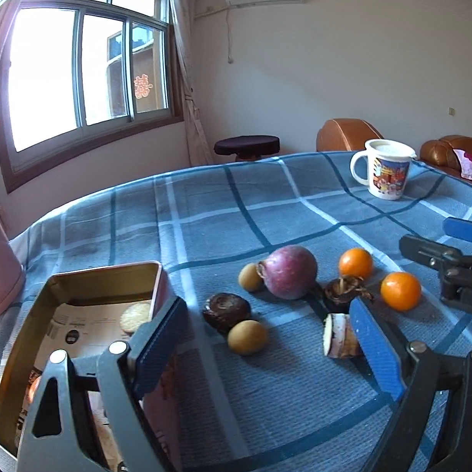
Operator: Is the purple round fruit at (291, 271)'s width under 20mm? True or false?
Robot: False.
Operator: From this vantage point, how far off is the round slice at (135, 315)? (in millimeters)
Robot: 157mm.
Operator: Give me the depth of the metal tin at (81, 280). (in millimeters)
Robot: 183mm.
